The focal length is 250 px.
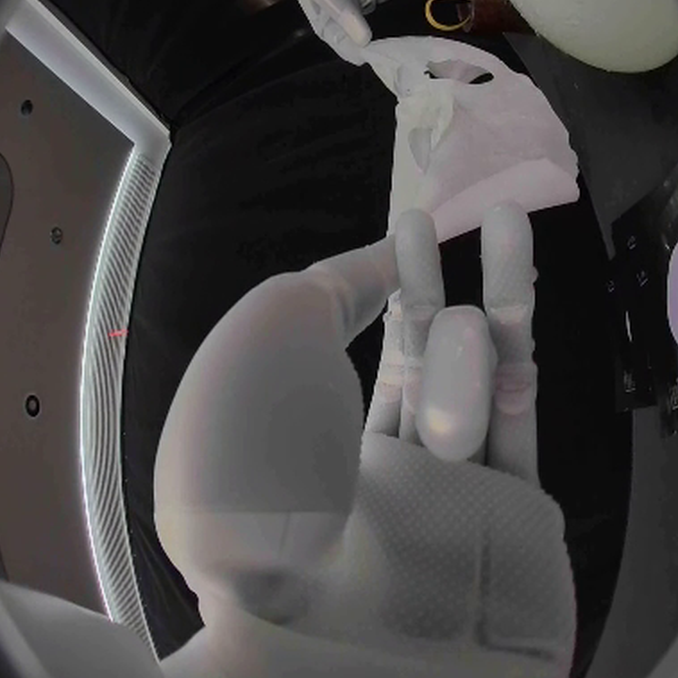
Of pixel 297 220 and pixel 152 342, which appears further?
pixel 152 342

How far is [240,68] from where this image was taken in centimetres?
82.8

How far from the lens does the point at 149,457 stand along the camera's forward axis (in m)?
0.804

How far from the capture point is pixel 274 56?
0.769 meters

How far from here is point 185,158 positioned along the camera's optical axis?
0.969 m

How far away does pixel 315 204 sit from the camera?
25.86 inches

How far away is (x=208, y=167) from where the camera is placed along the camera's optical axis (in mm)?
871

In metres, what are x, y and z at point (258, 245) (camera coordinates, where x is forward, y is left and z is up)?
(0.709, 0.250, 0.227)

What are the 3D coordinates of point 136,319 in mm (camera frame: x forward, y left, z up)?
(925, 949, 62)

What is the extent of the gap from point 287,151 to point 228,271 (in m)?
0.378

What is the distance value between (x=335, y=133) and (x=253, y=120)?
0.415 m

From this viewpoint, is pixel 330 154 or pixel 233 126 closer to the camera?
pixel 330 154

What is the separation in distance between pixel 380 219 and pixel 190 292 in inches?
27.21

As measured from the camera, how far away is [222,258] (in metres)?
0.759

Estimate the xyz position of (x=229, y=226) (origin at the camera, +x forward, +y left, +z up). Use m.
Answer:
(0.766, 0.381, 0.308)

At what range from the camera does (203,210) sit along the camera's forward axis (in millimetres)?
838

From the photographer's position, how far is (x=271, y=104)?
785 mm

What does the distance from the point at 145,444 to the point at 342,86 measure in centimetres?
135.2

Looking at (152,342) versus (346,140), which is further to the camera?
(152,342)

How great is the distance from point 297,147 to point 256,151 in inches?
7.39

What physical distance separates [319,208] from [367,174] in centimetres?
15.6
